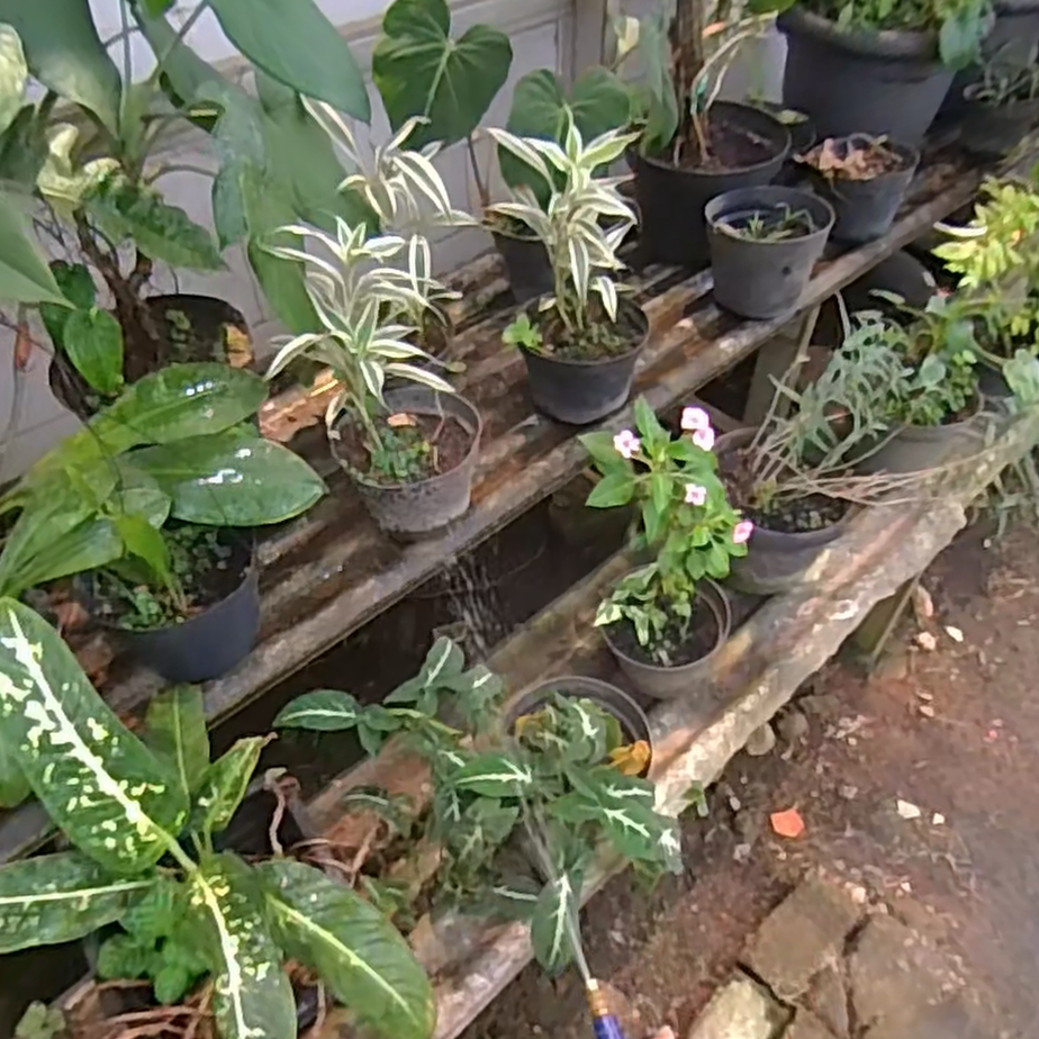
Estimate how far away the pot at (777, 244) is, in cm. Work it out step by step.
Endpoints: (769, 185), (769, 320)
True size ≈ 21.4 cm
Size in the image = 320 − 185 = 135 px
Focal length ≈ 810 px
Depth = focal length × true size ÷ size in the image = 810 × 21.4 ÷ 135 = 128.4 cm
